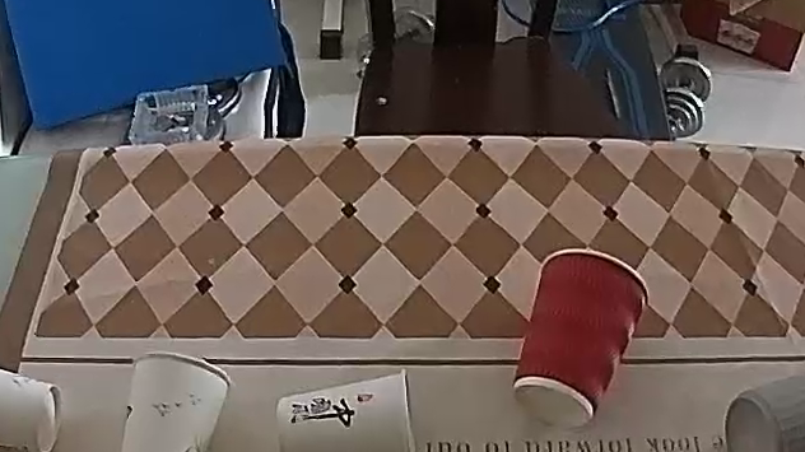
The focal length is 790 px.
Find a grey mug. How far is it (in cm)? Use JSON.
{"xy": [804, 425], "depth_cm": 47.4}
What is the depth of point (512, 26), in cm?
171.8
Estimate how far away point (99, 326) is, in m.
0.655
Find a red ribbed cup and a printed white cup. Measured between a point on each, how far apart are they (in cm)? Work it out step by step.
Red ribbed cup: pixel (580, 336), depth ≈ 54.4 cm
Printed white cup: pixel (345, 425), depth ≈ 52.0 cm
Difference across the image ≈ 18.0 cm
Depth difference = 54.4 - 52.0 = 2.4 cm
Total distance = √(difference across the image² + depth difference²) = √(18.0² + 2.4²) = 18.2 cm
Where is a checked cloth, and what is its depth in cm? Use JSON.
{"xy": [446, 222], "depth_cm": 70.0}
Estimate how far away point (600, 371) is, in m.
0.542
